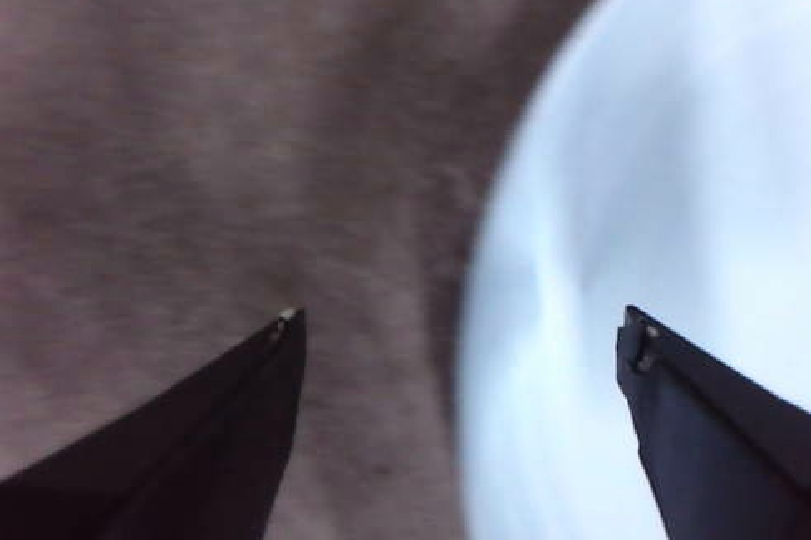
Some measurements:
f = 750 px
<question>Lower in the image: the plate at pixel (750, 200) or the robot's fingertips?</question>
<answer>The robot's fingertips.</answer>
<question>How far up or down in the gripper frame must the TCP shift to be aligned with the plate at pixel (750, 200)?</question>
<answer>Up 0.011 m.</answer>
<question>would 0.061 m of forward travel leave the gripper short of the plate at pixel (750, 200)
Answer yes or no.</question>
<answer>No.</answer>
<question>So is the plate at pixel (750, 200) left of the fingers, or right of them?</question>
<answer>Right.</answer>
